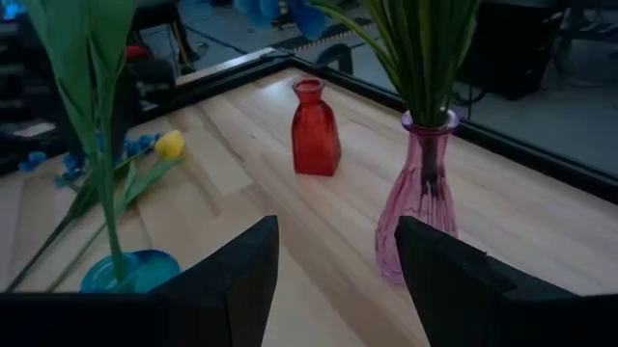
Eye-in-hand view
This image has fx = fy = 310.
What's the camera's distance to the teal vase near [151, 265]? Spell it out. two hundred seven millimetres
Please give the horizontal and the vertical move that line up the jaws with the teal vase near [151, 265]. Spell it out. one hundred eighteen millimetres to the left, seventy-four millimetres down
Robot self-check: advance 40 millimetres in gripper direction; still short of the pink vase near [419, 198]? yes
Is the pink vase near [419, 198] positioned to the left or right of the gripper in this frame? right
